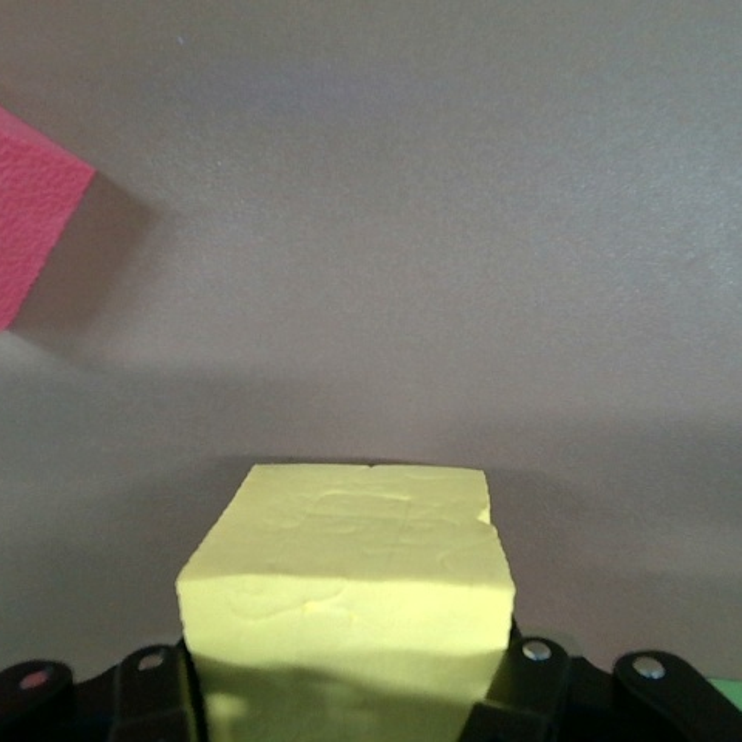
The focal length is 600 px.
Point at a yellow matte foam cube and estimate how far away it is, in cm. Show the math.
Pixel: (345, 594)
Opposite edges: (180, 602), (512, 602)
Apparent size = 512 - 180 = 332 px
Physical size ≈ 5.9 cm
Distance from the camera = focal length * physical size / apparent size = 600 * 5.9 / 332 = 10.7 cm
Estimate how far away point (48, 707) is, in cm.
9.9
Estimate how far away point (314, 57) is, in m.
0.183
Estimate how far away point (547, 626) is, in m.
0.201
